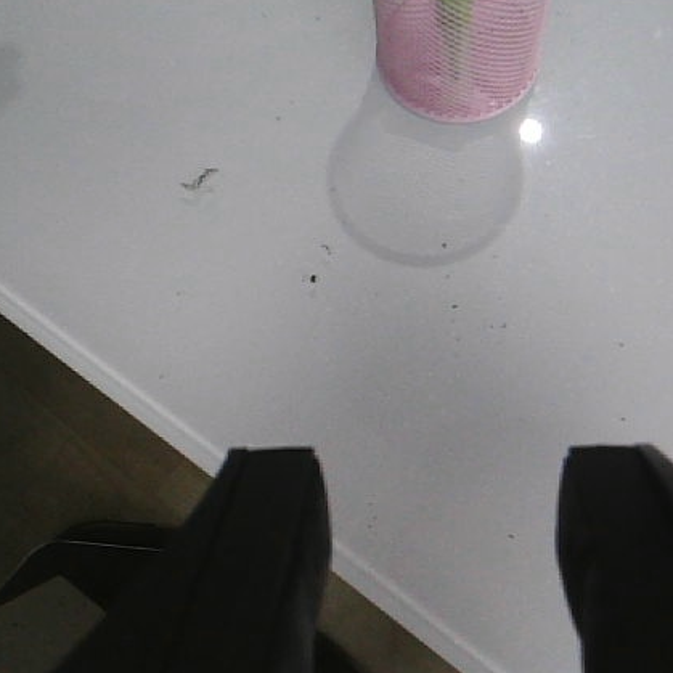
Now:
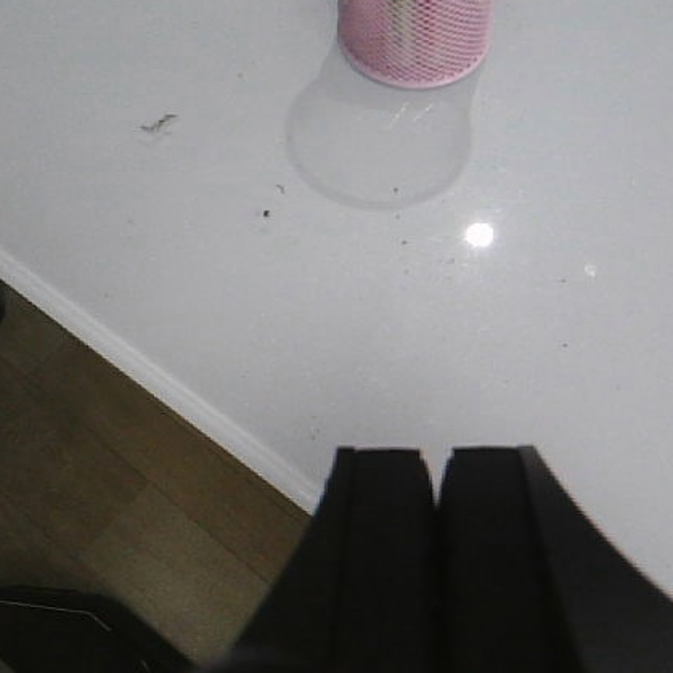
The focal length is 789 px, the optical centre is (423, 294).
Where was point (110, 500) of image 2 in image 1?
hidden
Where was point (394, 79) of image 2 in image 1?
[438, 115]
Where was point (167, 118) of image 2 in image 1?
[208, 172]
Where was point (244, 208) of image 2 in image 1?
[291, 272]
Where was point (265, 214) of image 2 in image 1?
[312, 279]
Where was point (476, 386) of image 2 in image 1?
[532, 463]
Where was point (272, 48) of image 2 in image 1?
[309, 82]
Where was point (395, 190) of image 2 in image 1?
[444, 244]
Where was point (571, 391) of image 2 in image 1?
hidden
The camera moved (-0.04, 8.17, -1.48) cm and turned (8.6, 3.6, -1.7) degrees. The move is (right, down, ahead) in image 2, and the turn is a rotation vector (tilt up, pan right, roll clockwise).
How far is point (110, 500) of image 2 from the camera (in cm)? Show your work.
In image 1: hidden, so can't triangulate
Depth ~ 108.1 cm
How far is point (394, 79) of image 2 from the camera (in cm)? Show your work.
In image 1: (438, 115)
Lens distortion: small
With the camera's turn undone = (438, 115) rotated by (-8.6, -3.6, 1.7) degrees = (392, 236)
Shift in y = 236 - 79 = 157 px
Pixels from centre = 236 - 294 = -58 px
Depth = (focal length * move down - pixels from centre * move ahead) / shift = (789 * 8.17 - (-58) * (-1.48)) / 157 = (6446.13 - 85.84) / 157 = 6360.29 / 157 = 40.5 cm
